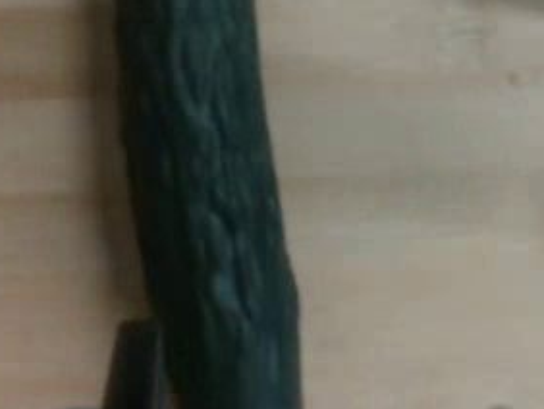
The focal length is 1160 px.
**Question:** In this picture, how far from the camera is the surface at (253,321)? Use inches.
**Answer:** 10 inches

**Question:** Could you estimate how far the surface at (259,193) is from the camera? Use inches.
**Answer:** 10 inches

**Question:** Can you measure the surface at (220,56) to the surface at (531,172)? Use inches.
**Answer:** 3 inches

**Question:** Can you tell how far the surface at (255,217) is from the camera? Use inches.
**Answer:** 10 inches

